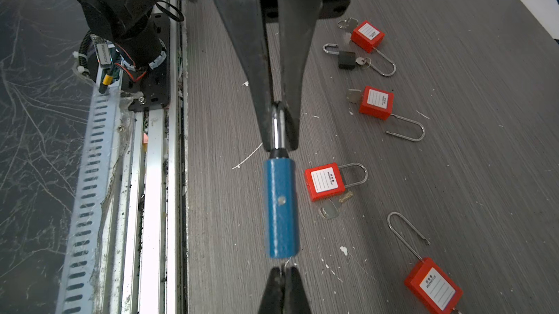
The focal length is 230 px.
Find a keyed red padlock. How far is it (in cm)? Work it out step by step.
Location: (428, 281)
Edge pixels: (407, 287), (438, 266)
Size in pixels = sqrt((438 - 407)^2 + (287 - 266)^2) = 37 px
Physical size: about 4.3 cm
Depth = focal length * physical size / size in pixels = 230 * 4.3 / 37 = 26.7 cm
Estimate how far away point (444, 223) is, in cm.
31.1
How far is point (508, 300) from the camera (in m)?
0.277
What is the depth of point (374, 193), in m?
0.325
